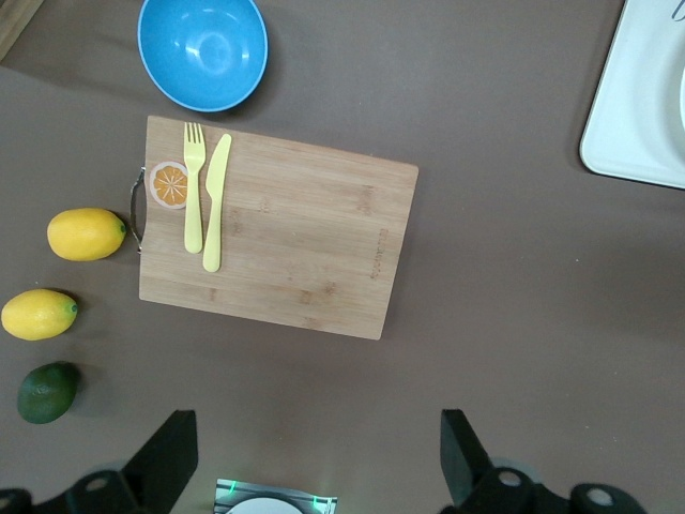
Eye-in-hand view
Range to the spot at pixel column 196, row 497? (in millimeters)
657
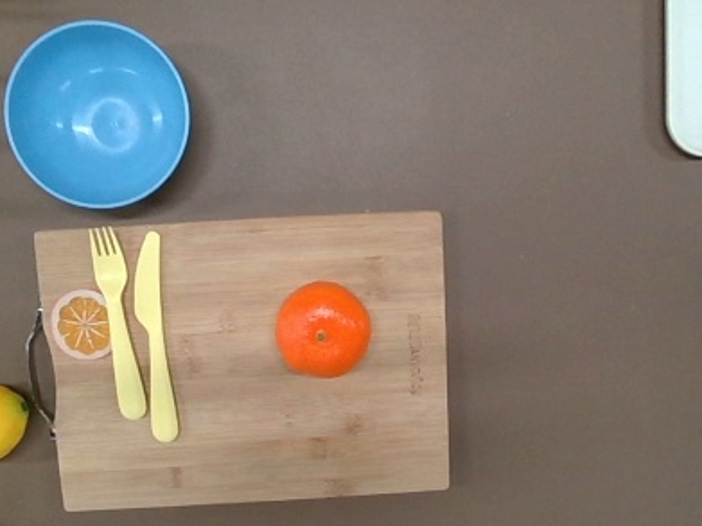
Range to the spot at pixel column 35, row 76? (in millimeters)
523
